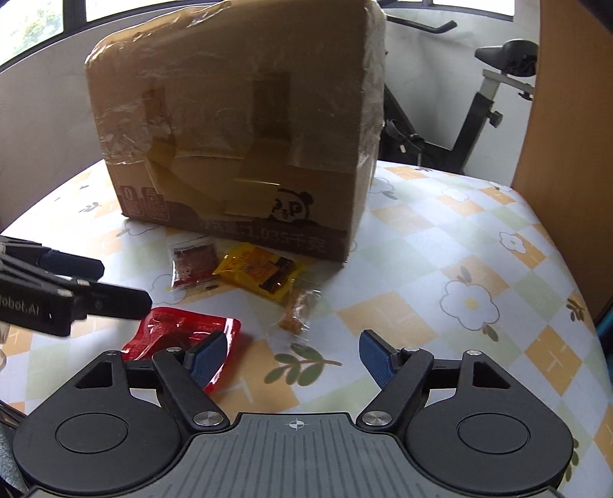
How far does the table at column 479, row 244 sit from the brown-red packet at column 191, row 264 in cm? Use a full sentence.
From the brown-red packet at column 191, row 264 to the table at column 479, row 244 it is 30.1 cm.
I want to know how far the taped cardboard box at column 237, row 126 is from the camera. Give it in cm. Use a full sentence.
Measured from the camera, the taped cardboard box at column 237, row 126 is 19.2 cm away.
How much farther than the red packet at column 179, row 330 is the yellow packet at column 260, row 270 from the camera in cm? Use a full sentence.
In this image, the yellow packet at column 260, row 270 is behind the red packet at column 179, row 330 by roughly 4.2 cm.
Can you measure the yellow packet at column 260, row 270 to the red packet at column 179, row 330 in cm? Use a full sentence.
The actual distance between the yellow packet at column 260, row 270 and the red packet at column 179, row 330 is close to 8.0 cm.
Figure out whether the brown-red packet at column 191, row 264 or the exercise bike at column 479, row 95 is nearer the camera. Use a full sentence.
From the camera's viewpoint, the closer of the exercise bike at column 479, row 95 and the brown-red packet at column 191, row 264 is the brown-red packet.
